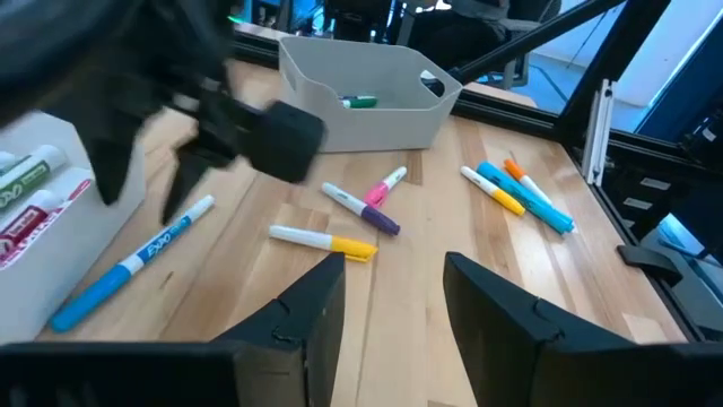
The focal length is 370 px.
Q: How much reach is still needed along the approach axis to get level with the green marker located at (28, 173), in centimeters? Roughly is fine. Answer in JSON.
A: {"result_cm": 17}
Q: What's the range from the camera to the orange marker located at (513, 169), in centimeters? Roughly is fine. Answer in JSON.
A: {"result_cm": 46}
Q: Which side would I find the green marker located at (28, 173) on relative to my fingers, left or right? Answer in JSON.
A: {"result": "left"}
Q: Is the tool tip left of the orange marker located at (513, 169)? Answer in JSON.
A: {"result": true}
